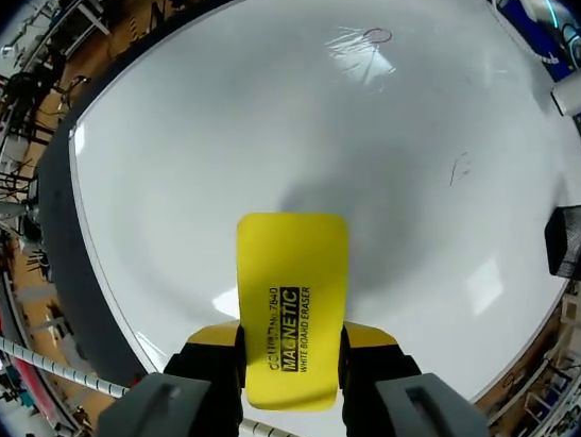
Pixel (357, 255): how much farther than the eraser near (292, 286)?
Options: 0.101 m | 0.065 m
0.065 m
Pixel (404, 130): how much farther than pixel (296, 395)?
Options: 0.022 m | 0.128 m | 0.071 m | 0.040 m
0.071 m
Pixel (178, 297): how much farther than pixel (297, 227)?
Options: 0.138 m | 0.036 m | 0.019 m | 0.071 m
0.071 m
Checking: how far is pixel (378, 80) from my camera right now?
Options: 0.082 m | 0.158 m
0.158 m
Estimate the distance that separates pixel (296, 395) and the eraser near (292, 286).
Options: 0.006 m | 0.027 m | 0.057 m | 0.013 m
0.057 m
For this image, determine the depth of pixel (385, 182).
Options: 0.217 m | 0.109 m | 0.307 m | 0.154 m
0.154 m
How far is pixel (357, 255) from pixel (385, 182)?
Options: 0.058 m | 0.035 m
0.058 m
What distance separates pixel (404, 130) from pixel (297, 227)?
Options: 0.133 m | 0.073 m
0.133 m
